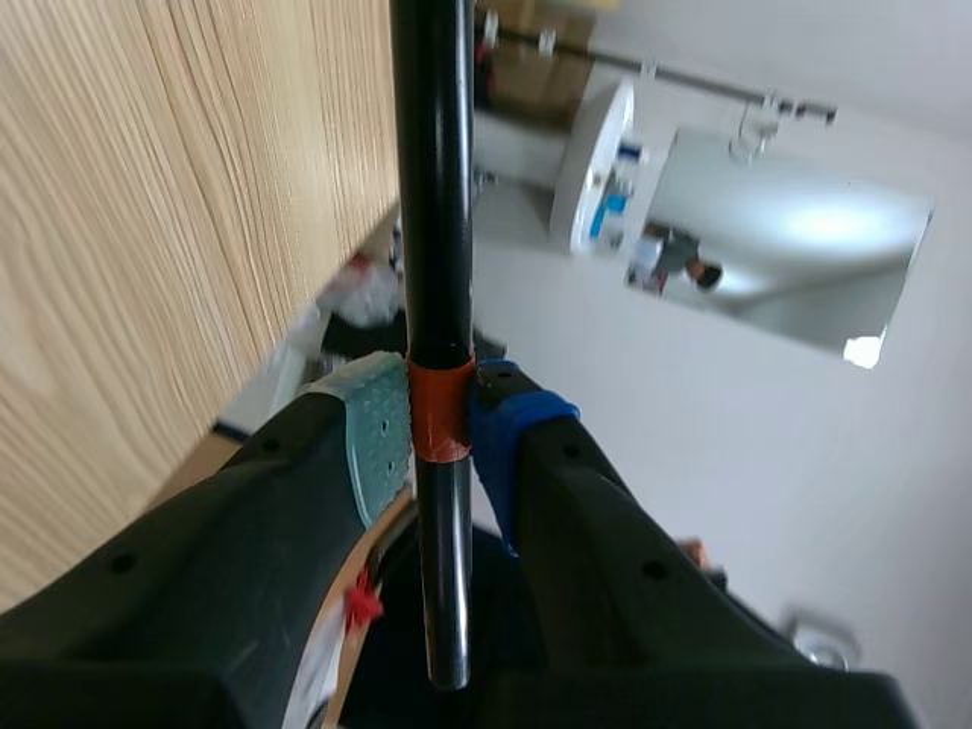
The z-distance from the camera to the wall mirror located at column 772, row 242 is 207.8 centimetres.
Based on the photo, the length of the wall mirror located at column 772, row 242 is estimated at 88.7 centimetres.
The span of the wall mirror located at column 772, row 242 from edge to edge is 59.0 centimetres.
